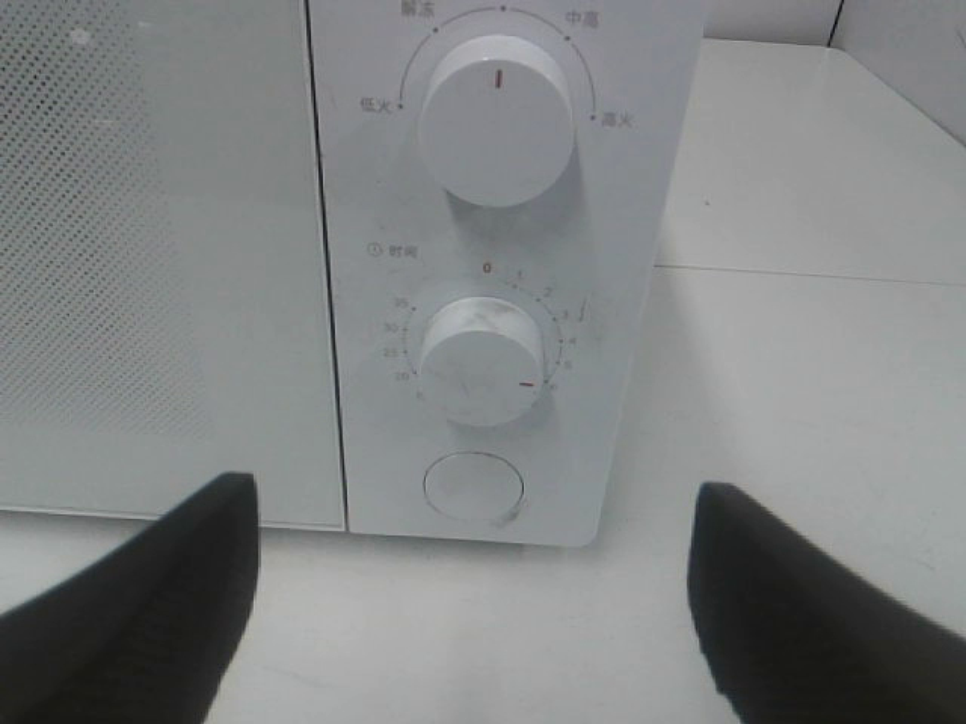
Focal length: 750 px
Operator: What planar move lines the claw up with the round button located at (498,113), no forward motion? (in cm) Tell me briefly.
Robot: It needs 0.5 cm right and 5.7 cm up.
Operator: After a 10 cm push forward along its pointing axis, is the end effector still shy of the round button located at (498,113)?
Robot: no
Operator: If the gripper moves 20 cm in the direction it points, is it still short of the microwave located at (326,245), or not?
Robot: no
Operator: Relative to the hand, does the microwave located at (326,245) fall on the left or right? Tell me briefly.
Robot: left
